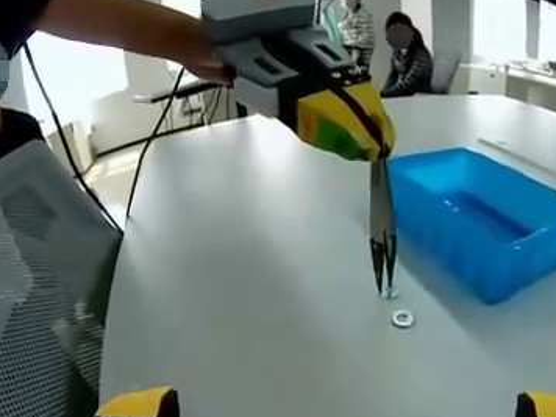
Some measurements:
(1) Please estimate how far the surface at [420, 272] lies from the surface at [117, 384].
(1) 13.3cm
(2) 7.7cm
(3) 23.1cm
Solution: 3
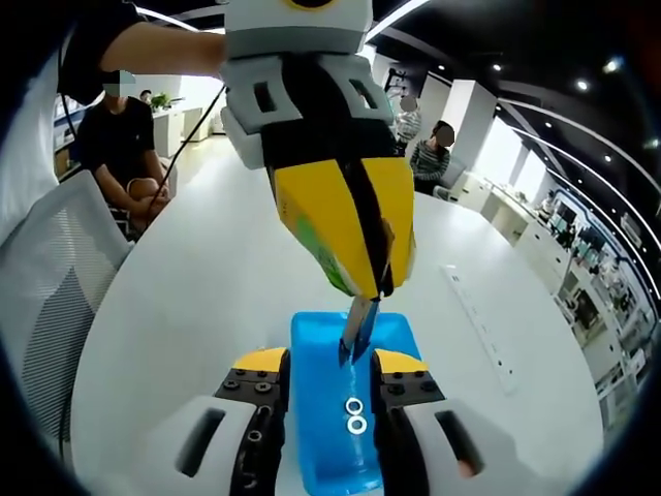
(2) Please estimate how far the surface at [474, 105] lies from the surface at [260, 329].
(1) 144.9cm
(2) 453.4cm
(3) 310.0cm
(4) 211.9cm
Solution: 2
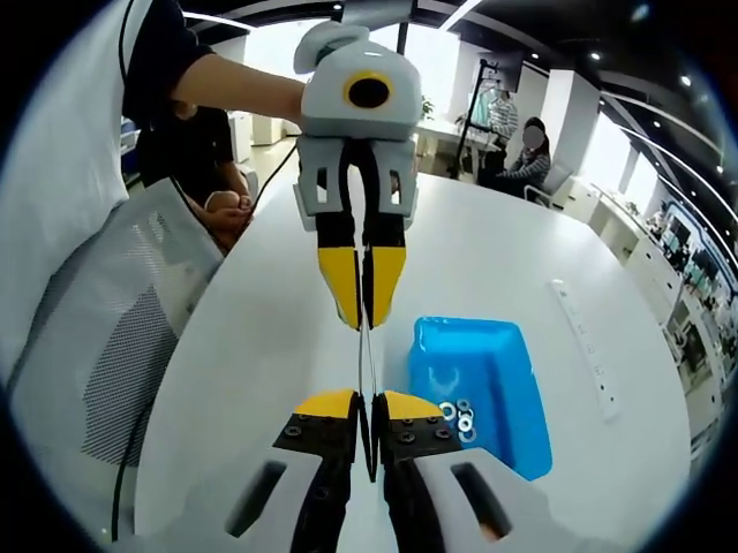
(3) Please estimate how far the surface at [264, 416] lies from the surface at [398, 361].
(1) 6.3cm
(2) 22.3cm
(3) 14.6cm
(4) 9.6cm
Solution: 3
